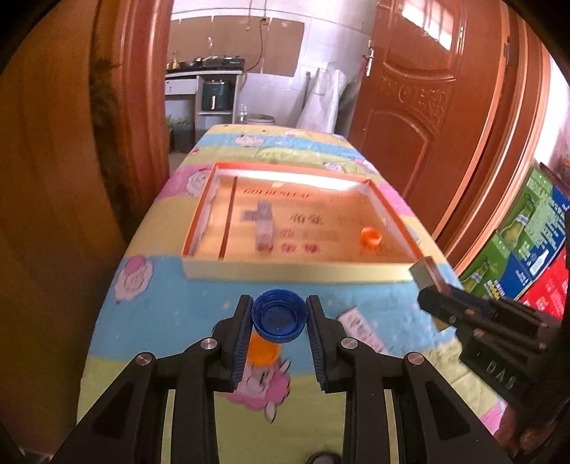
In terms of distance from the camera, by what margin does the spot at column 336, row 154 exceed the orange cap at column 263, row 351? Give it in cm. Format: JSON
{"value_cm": 40.7}

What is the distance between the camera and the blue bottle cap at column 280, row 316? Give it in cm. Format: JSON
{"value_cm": 11.6}

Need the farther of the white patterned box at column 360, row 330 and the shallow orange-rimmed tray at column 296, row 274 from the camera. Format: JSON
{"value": "shallow orange-rimmed tray"}

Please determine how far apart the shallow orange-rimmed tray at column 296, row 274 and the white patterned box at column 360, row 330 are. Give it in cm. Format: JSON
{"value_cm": 8.7}

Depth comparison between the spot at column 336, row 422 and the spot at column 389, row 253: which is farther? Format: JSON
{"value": "spot at column 389, row 253"}

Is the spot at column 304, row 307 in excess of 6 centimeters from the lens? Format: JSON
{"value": true}

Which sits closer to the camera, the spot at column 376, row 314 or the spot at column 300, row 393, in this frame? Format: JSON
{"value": "spot at column 300, row 393"}

